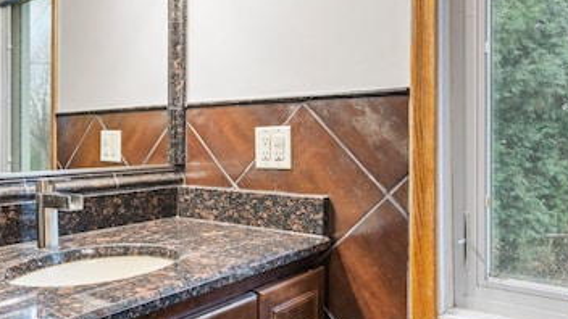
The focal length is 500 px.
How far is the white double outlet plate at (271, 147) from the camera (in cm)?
148.1
